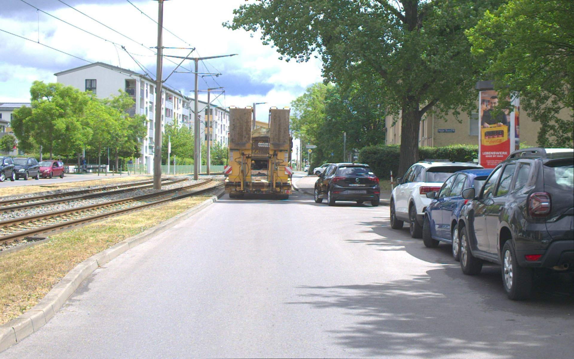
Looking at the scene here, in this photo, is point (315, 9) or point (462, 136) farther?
point (462, 136)

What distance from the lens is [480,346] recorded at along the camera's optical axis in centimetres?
873

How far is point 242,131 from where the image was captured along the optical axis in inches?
1499

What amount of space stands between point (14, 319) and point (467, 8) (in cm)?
3396

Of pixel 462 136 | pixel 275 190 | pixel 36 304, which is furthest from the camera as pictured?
pixel 462 136

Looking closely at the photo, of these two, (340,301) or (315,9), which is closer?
(340,301)

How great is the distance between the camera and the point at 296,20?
44.8 m

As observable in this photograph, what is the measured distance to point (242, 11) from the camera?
43.9m

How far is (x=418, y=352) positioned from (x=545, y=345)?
4.04 ft

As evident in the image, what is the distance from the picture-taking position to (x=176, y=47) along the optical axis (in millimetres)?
51640

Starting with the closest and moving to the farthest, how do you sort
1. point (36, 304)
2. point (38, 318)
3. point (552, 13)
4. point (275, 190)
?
1. point (38, 318)
2. point (36, 304)
3. point (552, 13)
4. point (275, 190)

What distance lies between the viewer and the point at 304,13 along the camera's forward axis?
44.9 metres

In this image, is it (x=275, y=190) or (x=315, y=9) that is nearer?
(x=275, y=190)

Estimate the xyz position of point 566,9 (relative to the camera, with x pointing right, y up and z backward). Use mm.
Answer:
(6597, 3875, -23989)

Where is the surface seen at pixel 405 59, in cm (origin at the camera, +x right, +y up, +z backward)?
(517, 493, -4385)

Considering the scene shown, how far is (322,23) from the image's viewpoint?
43233 millimetres

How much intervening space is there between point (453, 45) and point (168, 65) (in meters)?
15.5

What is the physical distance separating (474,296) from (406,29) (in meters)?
31.1

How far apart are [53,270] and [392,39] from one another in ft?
102

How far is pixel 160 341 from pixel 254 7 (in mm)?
35906

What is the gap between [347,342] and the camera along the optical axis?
351 inches

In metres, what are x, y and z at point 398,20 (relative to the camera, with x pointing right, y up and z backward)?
(5.15, 6.98, -46.37)

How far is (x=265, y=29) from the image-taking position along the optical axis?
4435 cm
